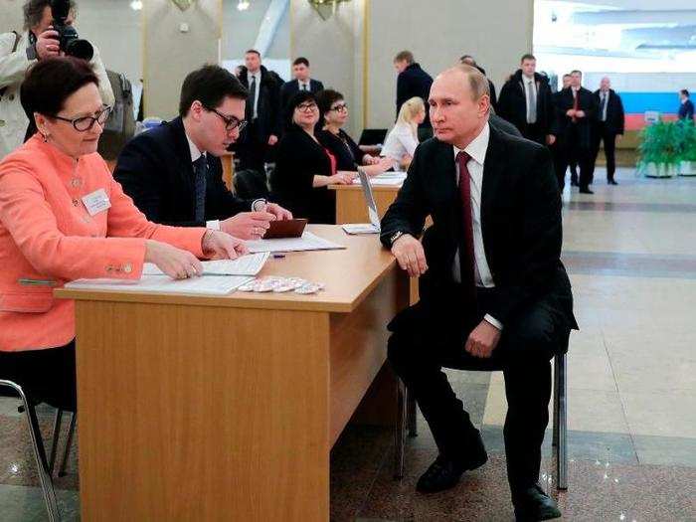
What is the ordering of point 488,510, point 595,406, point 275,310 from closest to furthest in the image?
point 275,310 → point 488,510 → point 595,406

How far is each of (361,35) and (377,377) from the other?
9824 mm

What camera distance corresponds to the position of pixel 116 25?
12.2 metres

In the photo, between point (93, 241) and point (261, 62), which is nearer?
point (93, 241)

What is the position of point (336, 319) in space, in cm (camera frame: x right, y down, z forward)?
(-3, 14, 216)

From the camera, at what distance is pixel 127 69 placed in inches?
483

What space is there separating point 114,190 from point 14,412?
1.24 meters

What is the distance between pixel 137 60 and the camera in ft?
40.3

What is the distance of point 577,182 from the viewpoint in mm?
13836

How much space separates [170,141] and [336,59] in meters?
9.98

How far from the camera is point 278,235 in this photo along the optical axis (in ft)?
9.25

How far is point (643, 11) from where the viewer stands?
1942cm

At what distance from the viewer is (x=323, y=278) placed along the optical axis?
211cm

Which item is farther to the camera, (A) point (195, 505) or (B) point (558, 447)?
(B) point (558, 447)

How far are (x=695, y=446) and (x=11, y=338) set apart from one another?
2.22 m

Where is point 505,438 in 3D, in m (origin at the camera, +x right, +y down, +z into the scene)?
(0.43, 0.49, 2.41)

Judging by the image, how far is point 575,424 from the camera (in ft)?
10.5

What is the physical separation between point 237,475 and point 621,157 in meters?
17.6

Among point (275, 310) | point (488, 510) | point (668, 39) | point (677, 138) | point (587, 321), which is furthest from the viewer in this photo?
point (668, 39)

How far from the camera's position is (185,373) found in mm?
1957

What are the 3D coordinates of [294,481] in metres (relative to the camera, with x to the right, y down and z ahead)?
(-0.12, 0.49, 1.93)

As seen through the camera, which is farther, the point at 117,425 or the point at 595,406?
the point at 595,406

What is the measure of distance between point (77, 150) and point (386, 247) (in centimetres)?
95
